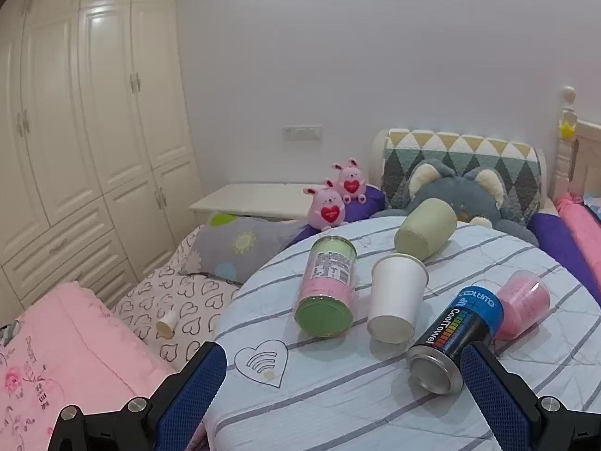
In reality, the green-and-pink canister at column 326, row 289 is 6 cm wide.
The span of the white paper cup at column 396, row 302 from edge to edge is 6 cm.
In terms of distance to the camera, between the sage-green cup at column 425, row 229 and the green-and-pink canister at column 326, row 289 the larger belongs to the sage-green cup.
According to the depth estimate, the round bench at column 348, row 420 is 23 cm from the camera.
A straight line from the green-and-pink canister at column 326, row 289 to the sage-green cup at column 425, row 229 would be 20 cm long.
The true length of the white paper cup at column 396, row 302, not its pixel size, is 11 cm.
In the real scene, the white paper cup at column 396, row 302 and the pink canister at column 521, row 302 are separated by 14 cm, point to point.
